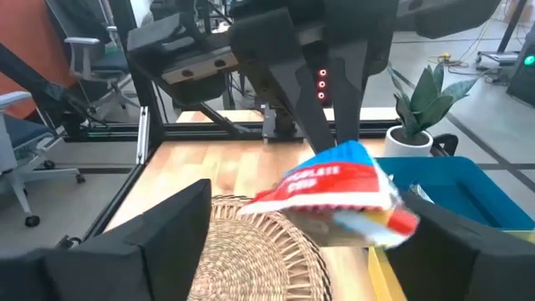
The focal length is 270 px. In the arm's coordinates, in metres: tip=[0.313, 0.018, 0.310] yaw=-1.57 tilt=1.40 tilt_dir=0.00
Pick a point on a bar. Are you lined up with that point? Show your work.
Bar: pixel (343, 188)
Spot straight below the gripper: below the image
Error right in the image ≈ 0.011 m
Error up in the image ≈ -0.029 m, ignoring height (the point only appears above the landing spot because of the viewpoint)
Image right, in the arm's axes = (cos(yaw), sin(yaw)) = (cos(-1.57), sin(-1.57)) = (0.001, -1.000)
Image up, in the arm's axes = (-sin(yaw), cos(yaw)) = (1.000, 0.001)
Move = error right × image right + error up × image up = 0.011 × (0.001, -1.000) + (-0.029) × (1.000, 0.001) = (-0.029, -0.011) m
New position = tip + move = (0.313, 0.018) + (-0.029, -0.011) = (0.284, 0.007) m
Distance to move = √((-0.029)² + (-0.011)²) = 0.031 m
Lined up (within 0.02 m)? 0.031 ≥ 0.02, so no
